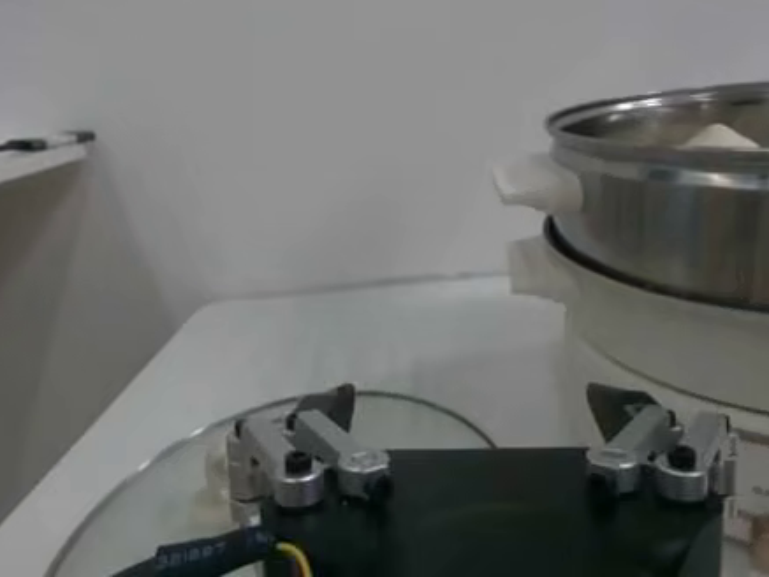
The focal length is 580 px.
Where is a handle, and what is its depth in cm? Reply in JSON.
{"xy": [535, 185], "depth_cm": 32.8}
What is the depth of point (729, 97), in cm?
45.7
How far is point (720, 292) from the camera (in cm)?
26.4
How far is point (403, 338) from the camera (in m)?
0.584
